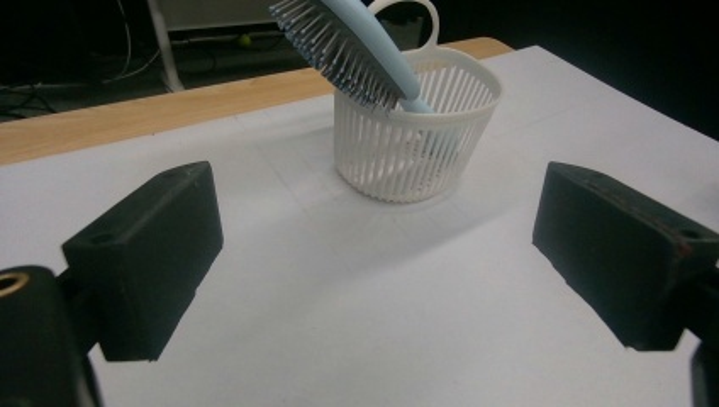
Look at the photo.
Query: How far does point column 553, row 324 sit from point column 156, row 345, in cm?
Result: About 26.5 cm
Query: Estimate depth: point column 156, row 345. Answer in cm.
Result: About 6.8 cm
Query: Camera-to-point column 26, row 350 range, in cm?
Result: About 4.7 cm
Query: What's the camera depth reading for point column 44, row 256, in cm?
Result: About 24.0 cm
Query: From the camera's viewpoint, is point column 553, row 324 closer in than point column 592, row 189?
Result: No
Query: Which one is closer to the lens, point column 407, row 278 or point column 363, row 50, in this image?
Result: Point column 363, row 50
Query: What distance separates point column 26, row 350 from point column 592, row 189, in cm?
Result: About 10.1 cm
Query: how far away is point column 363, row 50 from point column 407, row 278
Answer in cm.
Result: About 15.8 cm
